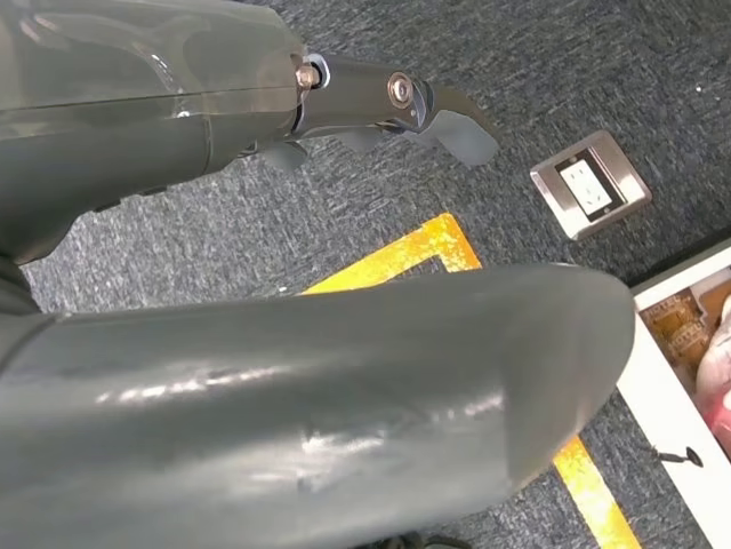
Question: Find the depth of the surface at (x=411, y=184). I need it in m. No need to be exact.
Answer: 0.76 m

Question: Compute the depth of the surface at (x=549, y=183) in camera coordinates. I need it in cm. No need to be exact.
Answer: 73 cm

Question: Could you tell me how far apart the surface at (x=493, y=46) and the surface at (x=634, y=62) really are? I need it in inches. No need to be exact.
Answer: 8 in

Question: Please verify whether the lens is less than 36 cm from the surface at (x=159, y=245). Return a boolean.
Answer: false

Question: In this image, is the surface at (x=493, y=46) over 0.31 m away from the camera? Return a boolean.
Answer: true

